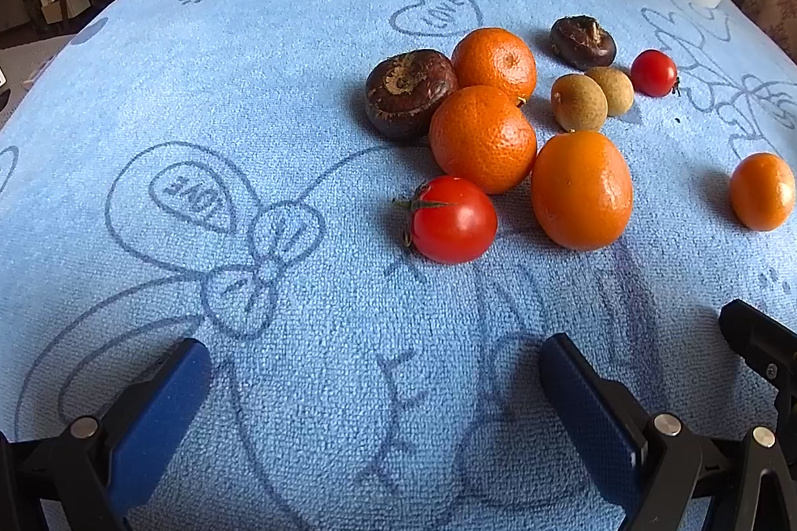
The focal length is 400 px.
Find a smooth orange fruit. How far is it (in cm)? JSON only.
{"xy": [482, 141], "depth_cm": 12.4}
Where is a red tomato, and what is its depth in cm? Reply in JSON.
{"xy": [652, 73], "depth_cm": 17.5}
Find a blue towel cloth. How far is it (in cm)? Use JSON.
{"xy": [195, 174], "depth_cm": 15.3}
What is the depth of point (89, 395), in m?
0.096
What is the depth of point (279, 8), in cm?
23.5
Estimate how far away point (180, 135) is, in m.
0.167
